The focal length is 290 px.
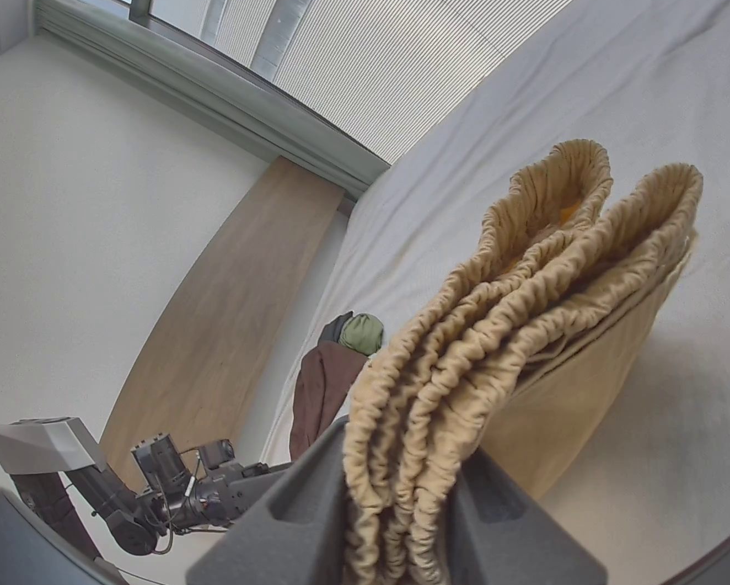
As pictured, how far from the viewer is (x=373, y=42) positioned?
89.1 centimetres

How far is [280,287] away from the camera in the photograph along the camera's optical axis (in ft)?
3.600

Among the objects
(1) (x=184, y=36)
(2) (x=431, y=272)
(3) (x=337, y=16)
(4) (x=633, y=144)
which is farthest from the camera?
(1) (x=184, y=36)

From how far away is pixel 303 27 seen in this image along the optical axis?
88.8 centimetres

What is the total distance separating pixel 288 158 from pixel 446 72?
0.829 meters

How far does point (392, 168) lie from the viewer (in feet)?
3.866

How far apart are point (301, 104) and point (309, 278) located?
833 mm

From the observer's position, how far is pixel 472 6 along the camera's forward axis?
676 mm

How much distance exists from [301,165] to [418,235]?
3.187 feet

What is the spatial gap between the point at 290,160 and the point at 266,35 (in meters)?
0.607

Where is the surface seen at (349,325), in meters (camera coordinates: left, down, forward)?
(0.033, 0.070, 0.611)

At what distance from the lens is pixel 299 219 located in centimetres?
125.1

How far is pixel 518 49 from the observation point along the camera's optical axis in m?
0.640

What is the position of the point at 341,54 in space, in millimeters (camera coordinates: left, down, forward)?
(120, -979, 962)

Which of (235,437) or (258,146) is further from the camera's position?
(258,146)

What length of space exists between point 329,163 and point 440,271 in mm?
1039

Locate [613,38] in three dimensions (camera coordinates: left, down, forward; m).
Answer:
(-0.446, -0.456, 0.278)

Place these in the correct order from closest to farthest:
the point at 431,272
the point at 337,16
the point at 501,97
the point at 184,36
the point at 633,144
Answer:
the point at 633,144 → the point at 431,272 → the point at 501,97 → the point at 337,16 → the point at 184,36

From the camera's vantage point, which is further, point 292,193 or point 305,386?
point 292,193

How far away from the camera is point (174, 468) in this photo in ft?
0.923

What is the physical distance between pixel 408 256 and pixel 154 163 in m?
1.228

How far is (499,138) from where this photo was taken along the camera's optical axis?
501 mm

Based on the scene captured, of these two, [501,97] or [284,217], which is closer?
[501,97]
